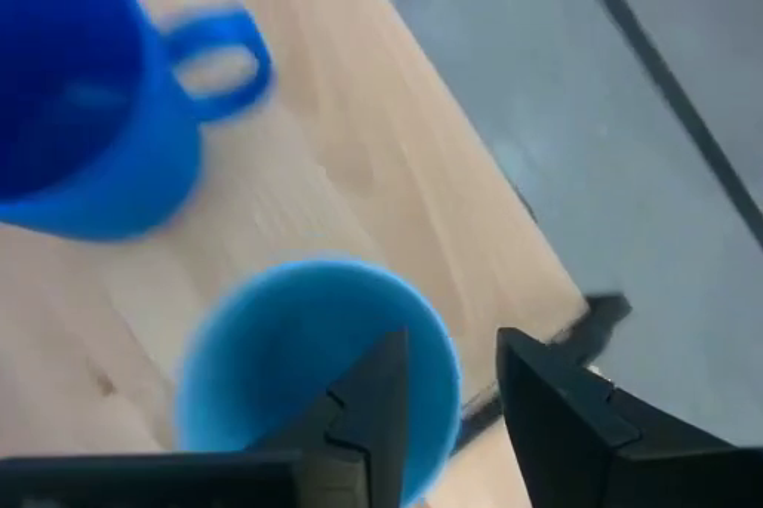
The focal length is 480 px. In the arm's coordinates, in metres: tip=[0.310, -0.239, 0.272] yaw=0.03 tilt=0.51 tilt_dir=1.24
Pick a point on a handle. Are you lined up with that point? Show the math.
Handle: pixel (224, 28)
Spot straight below the gripper: (427, 341)
Gap right in the picture ≈ -0.067 m
Gap up in the picture ≈ 0.102 m
Picture right, in the arm's axes = (cos(yaw), sin(yaw)) = (cos(0.03), sin(0.03)) = (1.000, 0.030)
Picture up, in the arm's axes = (-sin(yaw), cos(yaw)) = (-0.030, 1.000)
Move = gap right · picture right + gap up · picture up = -0.067 · (1.000, 0.030) + 0.102 · (-0.030, 1.000) = (-0.070, 0.100) m
New position = tip + move = (0.310, -0.239) + (-0.070, 0.100) = (0.240, -0.139) m
Distance to move = √((-0.070)² + 0.100²) = 0.122 m
Lined up (within 0.02 m)? 0.122 ≥ 0.02, so no
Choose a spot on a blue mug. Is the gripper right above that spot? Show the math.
Blue mug: pixel (76, 117)
Spot straight below the gripper: (427, 341)
Gap right in the picture ≈ -0.134 m
Gap up in the picture ≈ 0.088 m
Picture right, in the arm's axes = (cos(yaw), sin(yaw)) = (cos(0.03), sin(0.03)) = (1.000, 0.030)
Picture up, in the arm's axes = (-sin(yaw), cos(yaw)) = (-0.030, 1.000)
Move = gap right · picture right + gap up · picture up = -0.134 · (1.000, 0.030) + 0.088 · (-0.030, 1.000) = (-0.137, 0.084) m
New position = tip + move = (0.310, -0.239) + (-0.137, 0.084) = (0.173, -0.155) m
Distance to move = √((-0.137)² + 0.084²) = 0.161 m
Lined up (within 0.02 m)? 0.161 ≥ 0.02, so no
